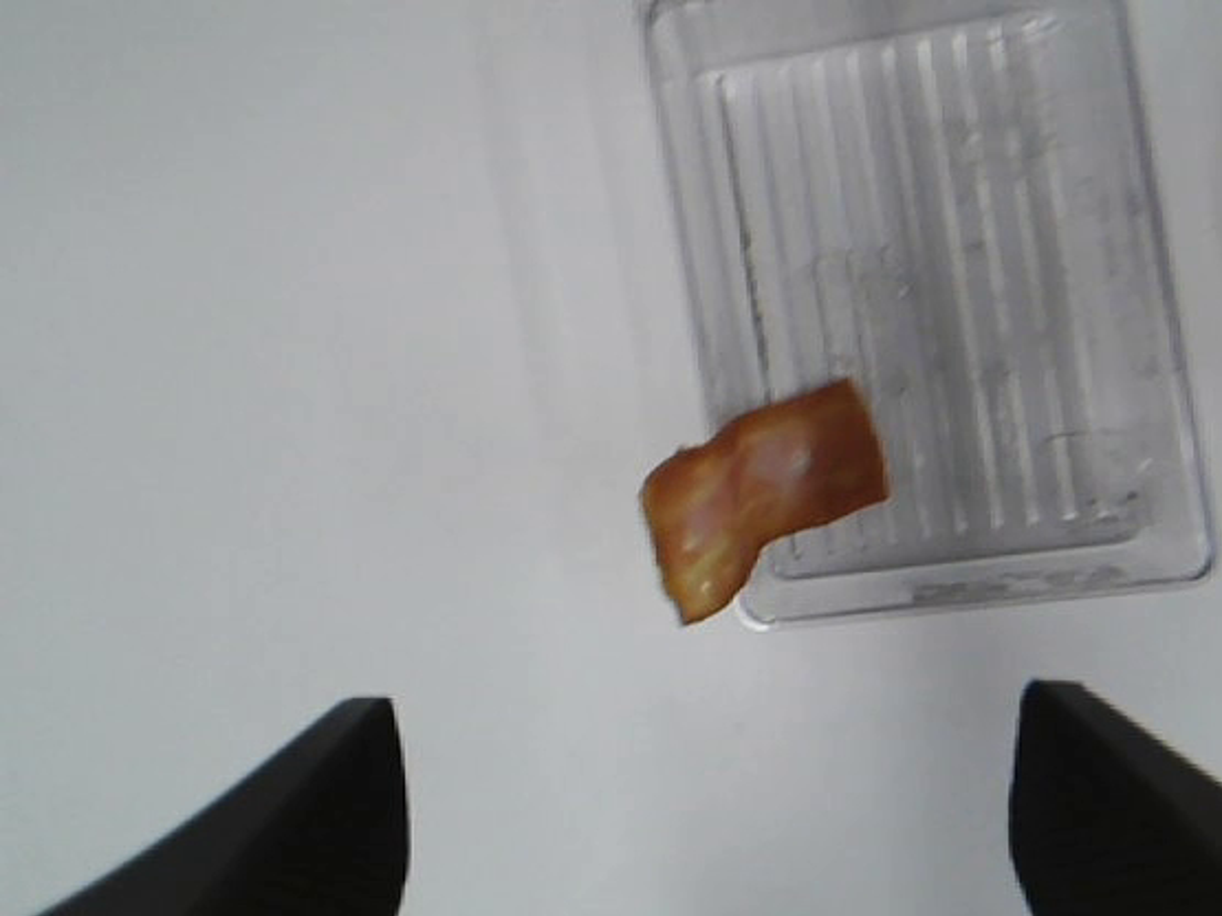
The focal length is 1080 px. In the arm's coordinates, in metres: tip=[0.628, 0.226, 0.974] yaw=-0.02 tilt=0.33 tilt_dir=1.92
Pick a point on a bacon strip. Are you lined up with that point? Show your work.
Bacon strip: at (789, 467)
Where the gripper would land: (774, 539)
Offset right in the picture ≈ 0.005 m
Offset up in the picture ≈ 0.023 m
Picture right, in the arm's axes = (cos(yaw), sin(yaw)) = (cos(-0.02), sin(-0.02)) = (1.000, -0.020)
Picture up, in the arm's axes = (-sin(yaw), cos(yaw)) = (0.020, 1.000)
Move = offset right · picture right + offset up · picture up = 0.005 · (1.000, -0.020) + 0.023 · (0.020, 1.000) = (0.005, 0.023) m
Target = tip + move = (0.628, 0.226) + (0.005, 0.023) = (0.633, 0.249) m
Length of the move = √(0.005² + 0.023²) = 0.024 m
Lined up (within 0.02 m)? 0.024 ≥ 0.02, so no
